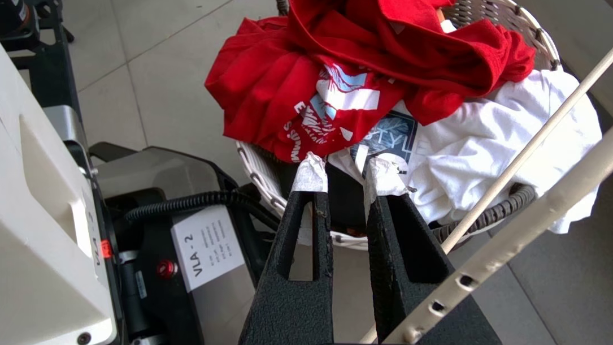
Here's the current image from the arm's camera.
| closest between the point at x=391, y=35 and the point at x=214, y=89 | The point at x=391, y=35. |
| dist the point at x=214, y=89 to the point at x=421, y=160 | 261 mm. |
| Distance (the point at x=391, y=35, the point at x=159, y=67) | 843 mm. |
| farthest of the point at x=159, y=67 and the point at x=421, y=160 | The point at x=159, y=67. |
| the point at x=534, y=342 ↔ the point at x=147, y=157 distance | 707 mm. |
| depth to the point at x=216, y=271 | 511 mm. |
